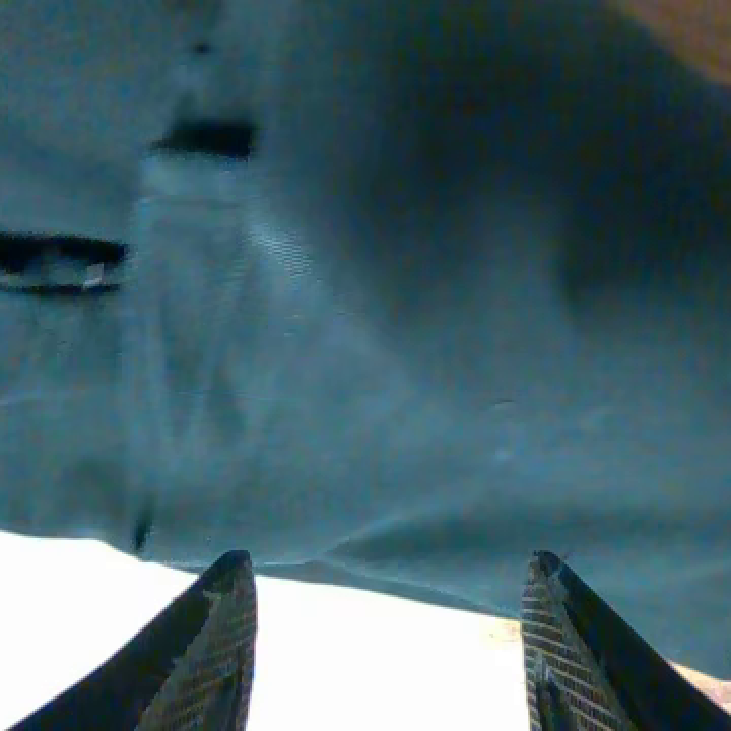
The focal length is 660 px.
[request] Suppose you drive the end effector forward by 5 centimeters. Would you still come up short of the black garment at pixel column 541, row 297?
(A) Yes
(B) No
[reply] (A) Yes
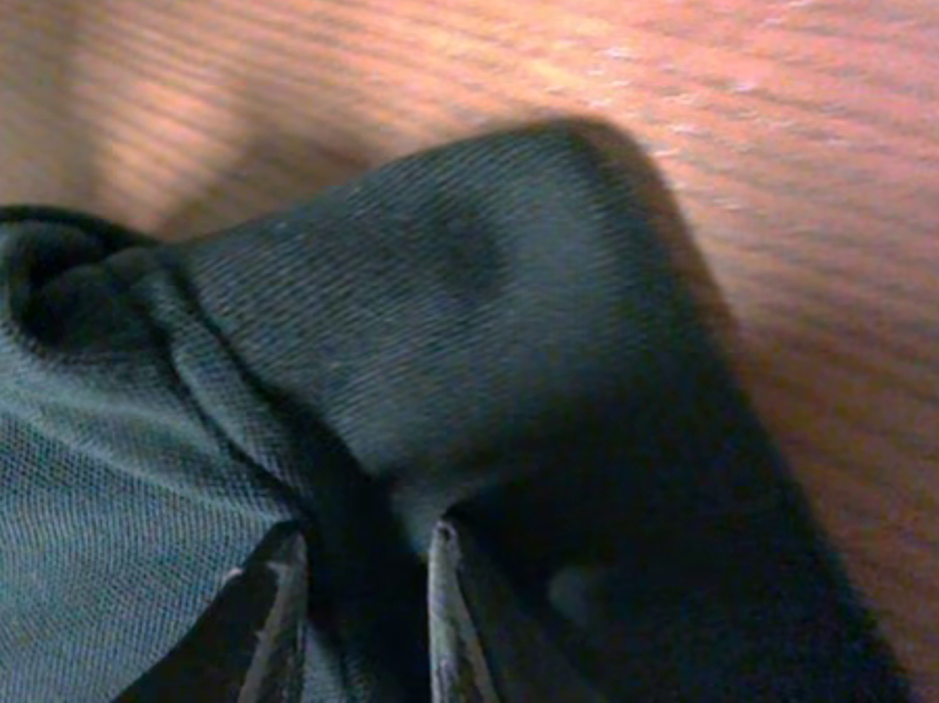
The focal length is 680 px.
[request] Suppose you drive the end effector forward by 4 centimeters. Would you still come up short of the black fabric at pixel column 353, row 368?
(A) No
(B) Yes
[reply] (A) No
